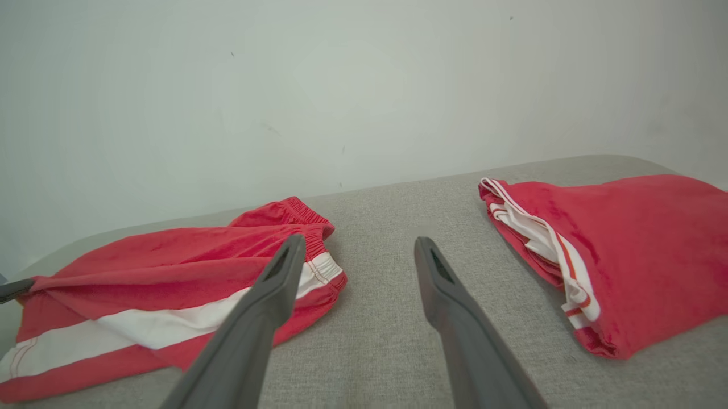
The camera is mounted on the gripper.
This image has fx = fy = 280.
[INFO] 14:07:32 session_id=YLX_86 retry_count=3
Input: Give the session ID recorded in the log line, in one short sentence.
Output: The session ID is YLX_86.
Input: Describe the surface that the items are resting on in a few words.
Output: A grey, fabric-like surface
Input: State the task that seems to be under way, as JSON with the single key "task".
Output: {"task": "handling or folding red and white clothing"}
Input: Which is the more distant of pixel [131, 291] and pixel [70, 65]?
Output: Pixel [70, 65].
Input: the depth at pixel [624, 146]?
Output: ~60.8 cm.
Input: Range to the garment at [171, 272]?
Output: ~22.2 cm.
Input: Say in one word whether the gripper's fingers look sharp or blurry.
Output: Blurry
